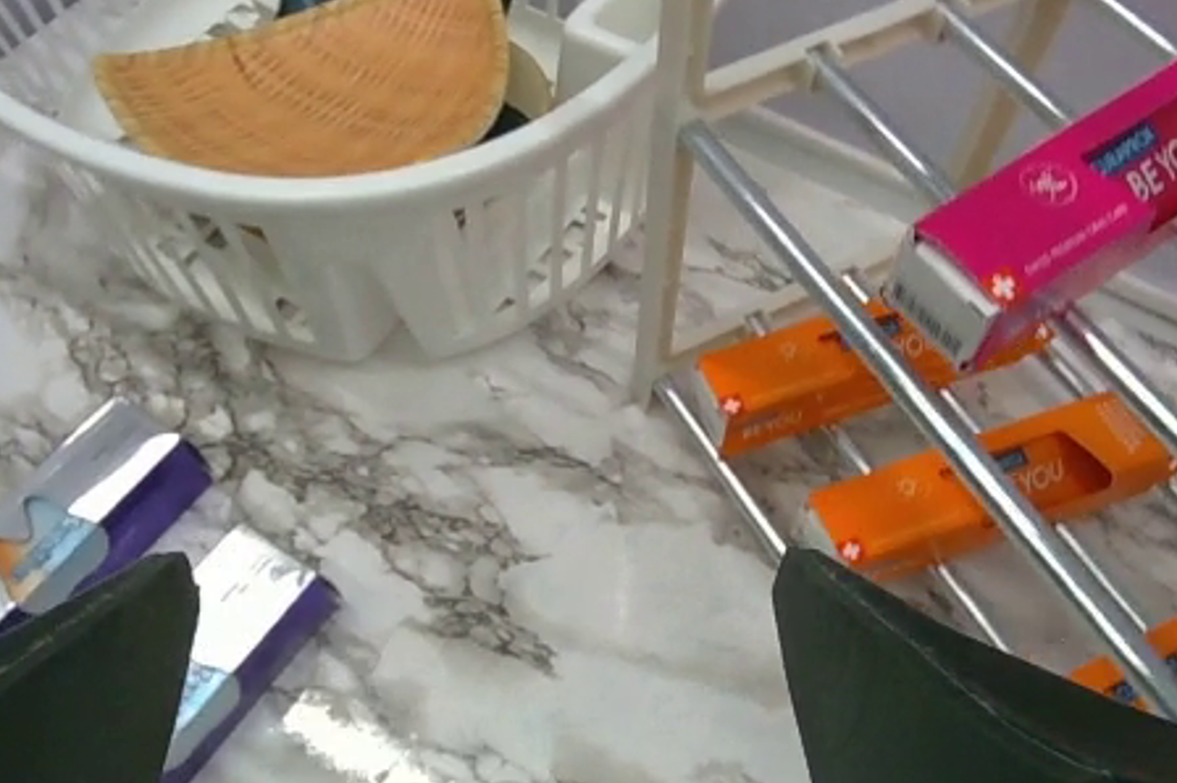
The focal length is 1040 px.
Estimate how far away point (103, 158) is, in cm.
41.0
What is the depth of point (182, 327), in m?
0.57
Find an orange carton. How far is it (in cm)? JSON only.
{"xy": [1078, 458], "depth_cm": 44.2}
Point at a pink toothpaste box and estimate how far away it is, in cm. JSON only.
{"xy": [1025, 243], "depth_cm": 28.2}
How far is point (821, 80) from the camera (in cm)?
37.1
